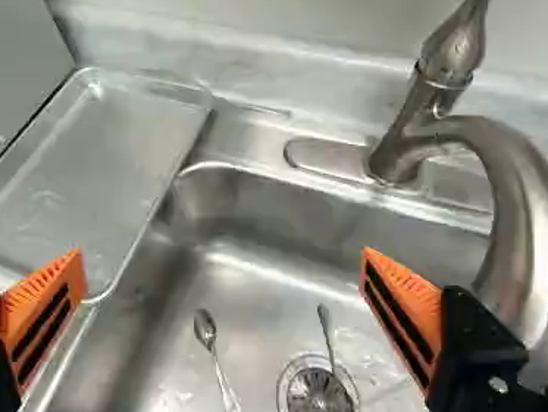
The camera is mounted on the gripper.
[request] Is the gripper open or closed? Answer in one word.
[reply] Open
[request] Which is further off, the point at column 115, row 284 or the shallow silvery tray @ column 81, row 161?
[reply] shallow silvery tray @ column 81, row 161
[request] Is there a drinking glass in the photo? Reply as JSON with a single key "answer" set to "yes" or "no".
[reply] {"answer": "no"}
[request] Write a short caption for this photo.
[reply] Gripper over a metal sink with utensils
